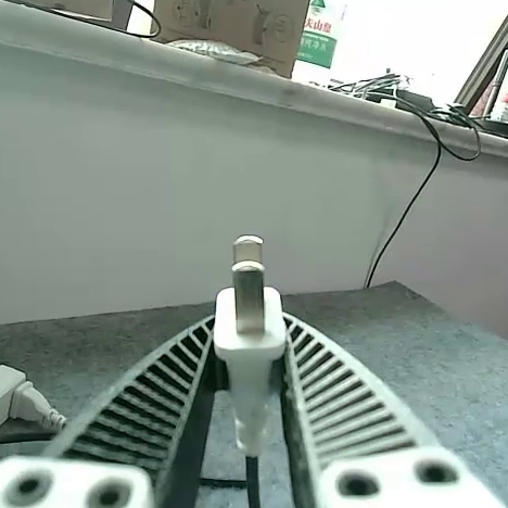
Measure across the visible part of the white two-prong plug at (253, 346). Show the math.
Physical size ≈ 1.6 cm
Edge pixels: (215, 346), (284, 346)
Size in the image = 284 - 215 = 69 px
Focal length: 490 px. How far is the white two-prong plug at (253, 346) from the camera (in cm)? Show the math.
Distance = focal length × physical size / size in the image = 490 × 1.6 / 69 = 11.4 cm
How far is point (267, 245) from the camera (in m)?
0.616
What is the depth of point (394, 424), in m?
0.085
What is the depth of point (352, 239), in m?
0.711
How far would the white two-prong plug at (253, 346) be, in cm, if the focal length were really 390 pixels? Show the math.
Distance = focal length × physical size / size in the image = 390 × 1.6 / 69 = 9.0 cm
